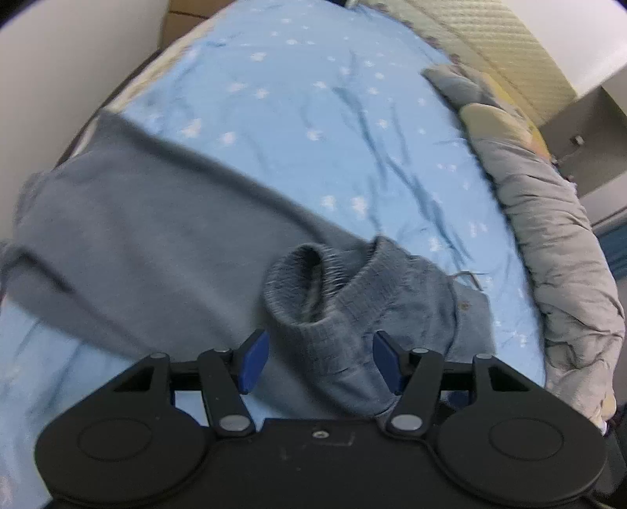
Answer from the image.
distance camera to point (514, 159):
58.5 cm.
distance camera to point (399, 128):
55.2 cm.
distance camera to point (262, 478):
4.3 cm.
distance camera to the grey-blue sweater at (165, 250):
24.5 cm.
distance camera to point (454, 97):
72.5 cm.
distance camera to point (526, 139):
56.4 cm.
